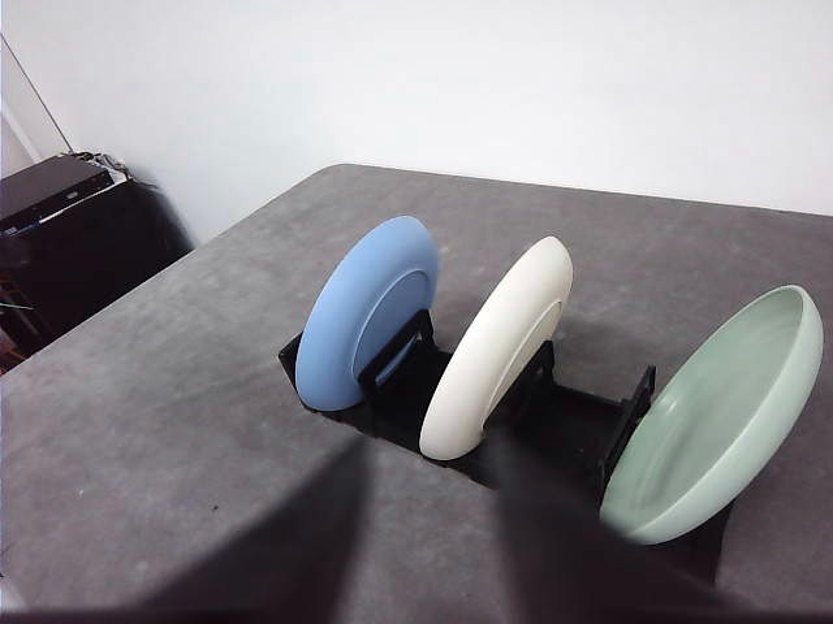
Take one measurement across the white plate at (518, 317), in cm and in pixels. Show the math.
Physical size ≈ 18.5 cm
Edge pixels: (426, 455), (565, 248)
Apparent size = √((565 - 426)² + (455 - 248)²) = 249 px
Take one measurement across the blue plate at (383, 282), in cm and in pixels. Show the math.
Physical size ≈ 18.3 cm
Edge pixels: (301, 398), (425, 229)
Apparent size = √((425 - 301)² + (398 - 229)²) = 210 px
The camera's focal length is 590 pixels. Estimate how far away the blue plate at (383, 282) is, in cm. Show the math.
Depth = focal length · physical size / apparent size = 590 · 18.3 / 210 = 51.4 cm
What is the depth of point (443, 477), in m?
0.509
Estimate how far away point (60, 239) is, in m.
1.613
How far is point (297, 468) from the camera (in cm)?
55.6
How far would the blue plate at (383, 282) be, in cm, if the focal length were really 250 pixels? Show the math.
Depth = focal length · physical size / apparent size = 250 · 18.3 / 210 = 21.8 cm
